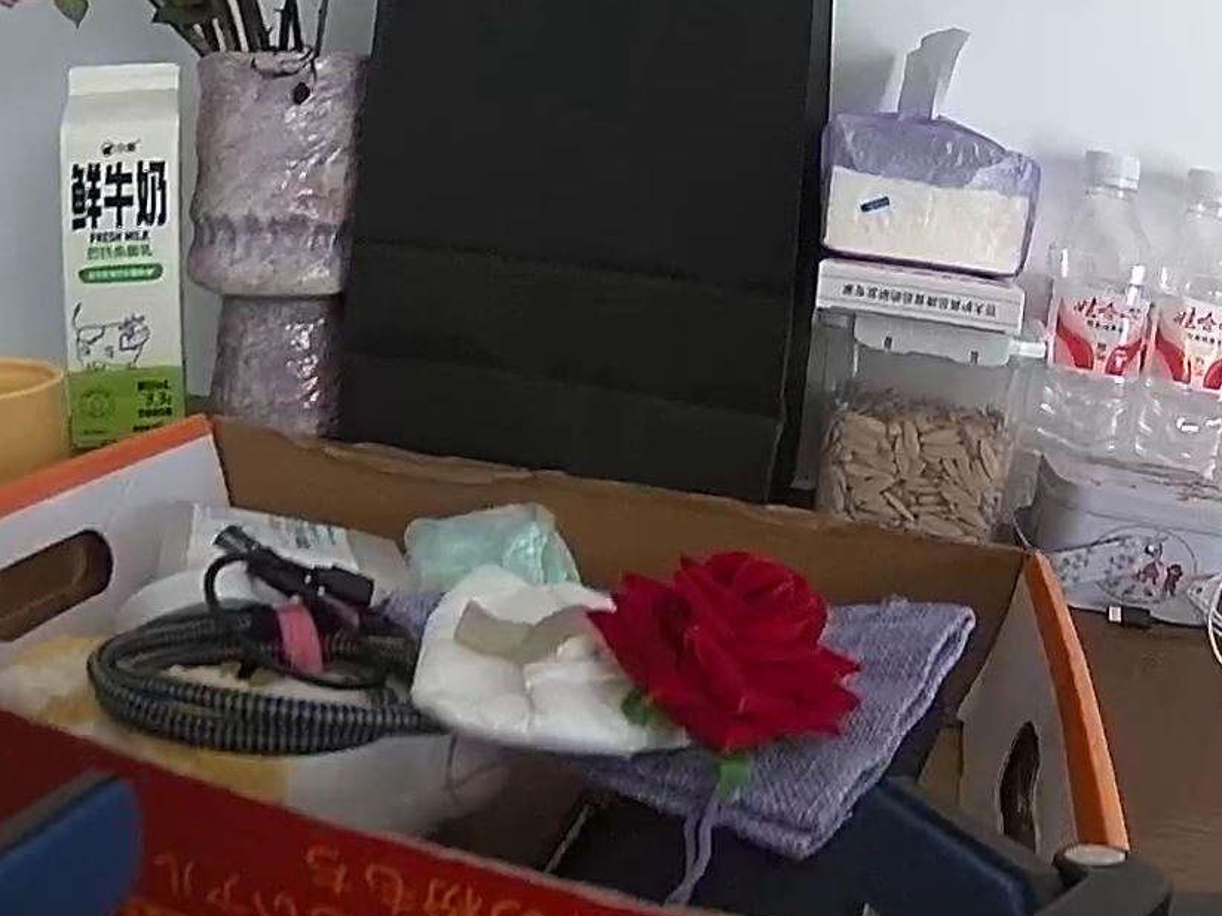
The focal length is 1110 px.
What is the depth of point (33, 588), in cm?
35.3
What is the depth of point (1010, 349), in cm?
47.6
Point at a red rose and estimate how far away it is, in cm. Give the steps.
Pixel: (723, 646)
Opposite edges: (624, 676), (824, 631)
Span in pixels = √((824 - 624)² + (676 - 631)²) = 205 px
True span ≈ 4.6 cm
Depth = focal length × true span / span in pixels = 1110 × 4.6 / 205 = 24.9 cm
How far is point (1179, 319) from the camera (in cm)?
51.1
